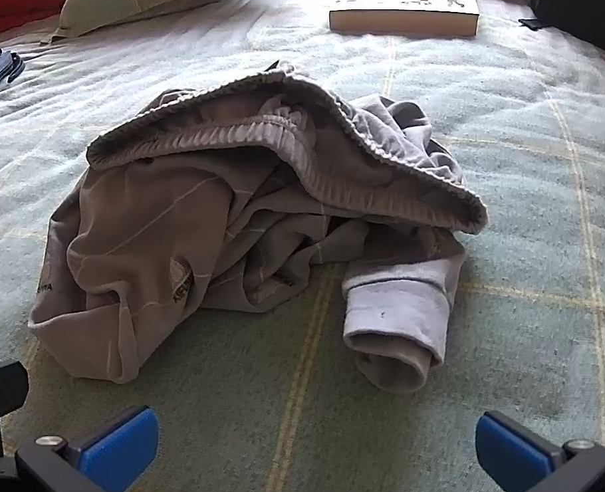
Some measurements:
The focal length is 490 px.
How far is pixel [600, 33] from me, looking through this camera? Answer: Pixel [600, 33] is at a depth of 54 cm.
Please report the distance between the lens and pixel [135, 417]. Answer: The camera sees pixel [135, 417] at a depth of 12 cm.
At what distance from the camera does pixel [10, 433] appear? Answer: Pixel [10, 433] sits 22 cm from the camera.
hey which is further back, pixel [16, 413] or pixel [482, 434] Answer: Of pixel [16, 413] and pixel [482, 434], the camera is farther from pixel [16, 413].
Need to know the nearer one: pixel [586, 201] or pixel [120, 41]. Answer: From the camera's viewpoint, the closer of pixel [586, 201] and pixel [120, 41] is pixel [586, 201].
